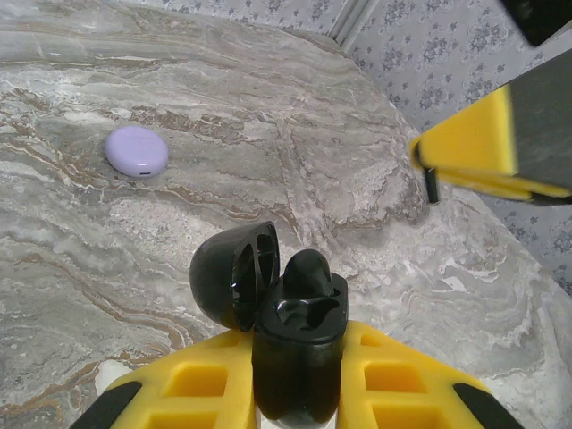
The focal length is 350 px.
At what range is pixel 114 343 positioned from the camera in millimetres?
215

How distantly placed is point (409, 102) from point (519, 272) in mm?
379

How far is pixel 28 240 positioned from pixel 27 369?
82 millimetres

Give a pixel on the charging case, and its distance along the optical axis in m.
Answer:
[299, 353], 0.062 m

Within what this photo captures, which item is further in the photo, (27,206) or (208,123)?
(208,123)

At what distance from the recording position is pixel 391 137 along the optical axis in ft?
1.847

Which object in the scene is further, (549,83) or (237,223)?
(237,223)

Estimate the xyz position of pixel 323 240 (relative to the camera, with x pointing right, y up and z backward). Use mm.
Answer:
(39, -26, -351)

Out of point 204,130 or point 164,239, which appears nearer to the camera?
point 164,239

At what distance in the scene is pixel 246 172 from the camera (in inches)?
14.14

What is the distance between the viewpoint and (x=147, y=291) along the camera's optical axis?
243 mm

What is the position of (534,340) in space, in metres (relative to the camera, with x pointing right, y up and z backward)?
(0.302, -0.151, -0.418)

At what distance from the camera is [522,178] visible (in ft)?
0.404

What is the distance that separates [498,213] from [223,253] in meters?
0.691

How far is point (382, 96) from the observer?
64.8 cm

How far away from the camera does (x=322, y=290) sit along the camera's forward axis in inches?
3.01

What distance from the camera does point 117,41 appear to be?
0.387 m

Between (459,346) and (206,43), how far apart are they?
0.476 metres
